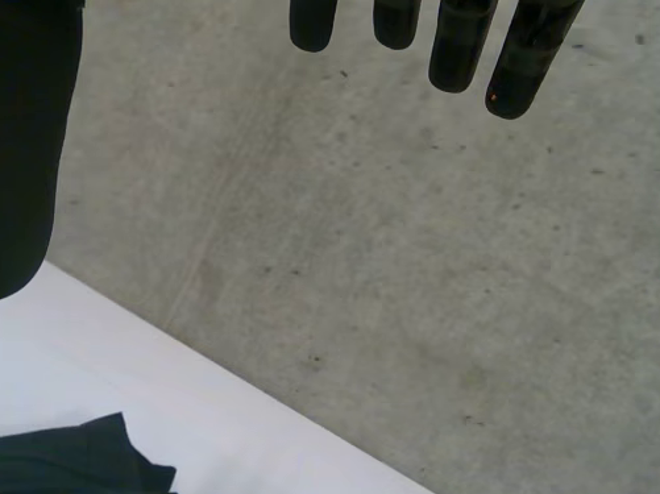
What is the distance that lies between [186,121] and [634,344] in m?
0.62

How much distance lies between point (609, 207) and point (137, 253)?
23.88 inches

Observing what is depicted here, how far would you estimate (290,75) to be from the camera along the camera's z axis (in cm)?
66.2

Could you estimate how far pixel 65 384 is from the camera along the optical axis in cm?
50.7

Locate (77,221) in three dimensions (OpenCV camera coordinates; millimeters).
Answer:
(-371, -37, 736)

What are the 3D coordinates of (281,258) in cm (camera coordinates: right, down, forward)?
(-6.5, 1.5, 68.8)

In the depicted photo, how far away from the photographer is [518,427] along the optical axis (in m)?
0.66

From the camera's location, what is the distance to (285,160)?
67.5 centimetres

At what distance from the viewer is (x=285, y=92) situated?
0.67 meters

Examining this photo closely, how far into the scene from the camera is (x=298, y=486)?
547 millimetres

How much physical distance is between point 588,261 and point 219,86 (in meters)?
0.51

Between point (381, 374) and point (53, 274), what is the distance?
47.6cm

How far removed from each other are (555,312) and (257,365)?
382 millimetres

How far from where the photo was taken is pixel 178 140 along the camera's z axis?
697 mm

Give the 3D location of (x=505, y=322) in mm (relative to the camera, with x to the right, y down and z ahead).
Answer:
(211, 91, 648)

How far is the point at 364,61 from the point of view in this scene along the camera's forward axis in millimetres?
645

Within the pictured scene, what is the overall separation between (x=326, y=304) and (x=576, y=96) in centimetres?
38.8

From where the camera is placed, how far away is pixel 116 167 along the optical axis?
717mm
